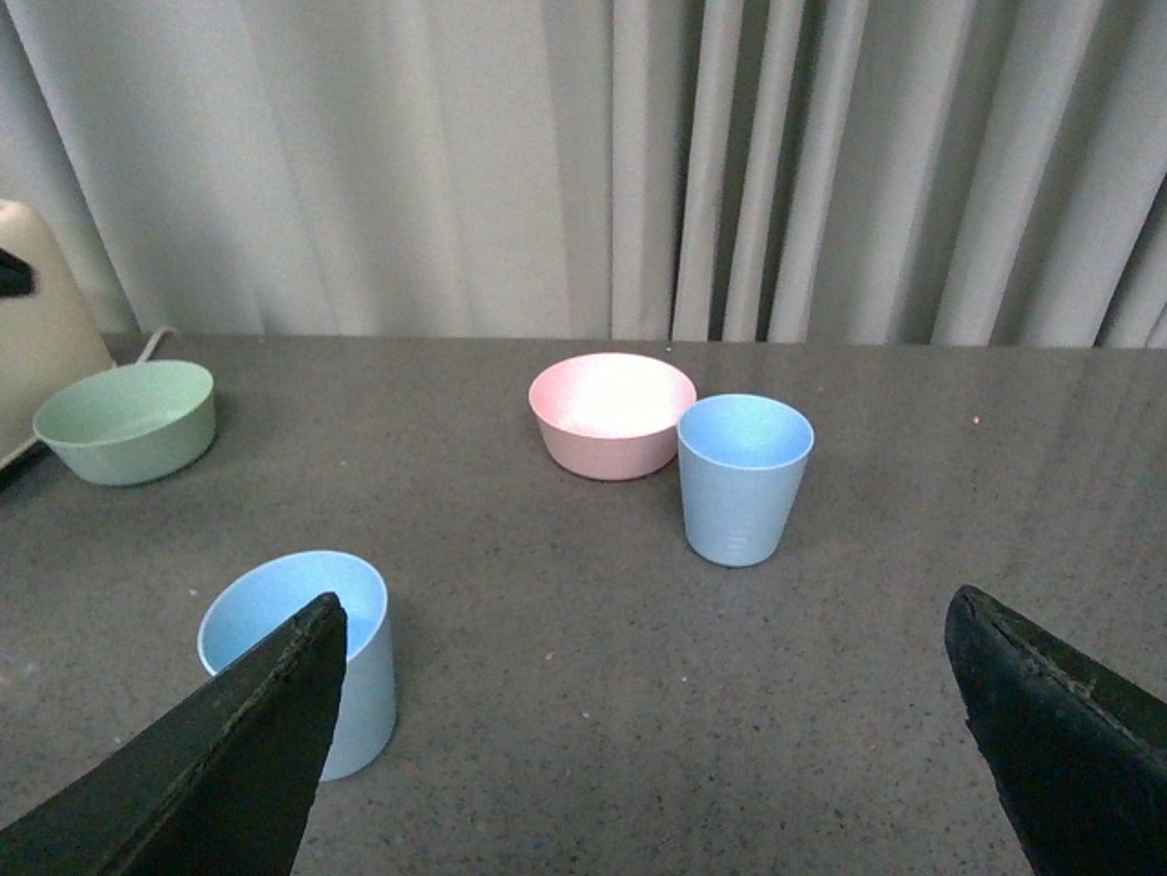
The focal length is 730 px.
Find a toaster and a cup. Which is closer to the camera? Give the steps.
Toaster: pixel (50, 338), depth ≈ 56.9 cm
Cup: pixel (748, 446), depth ≈ 45.4 cm
Depths: 45.4 < 56.9
Closer to the camera: cup
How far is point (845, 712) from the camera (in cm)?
35.2
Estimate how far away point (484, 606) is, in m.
0.415
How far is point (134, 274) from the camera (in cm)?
71.4
